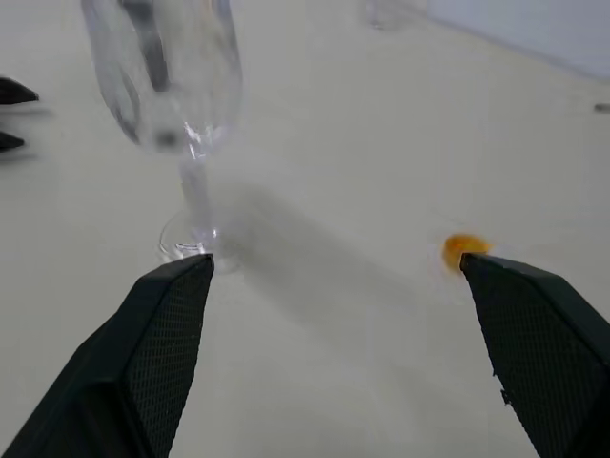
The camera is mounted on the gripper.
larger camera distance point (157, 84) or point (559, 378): point (157, 84)
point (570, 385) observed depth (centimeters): 6.3
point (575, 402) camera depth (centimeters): 6.3
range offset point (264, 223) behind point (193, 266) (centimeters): 22.3
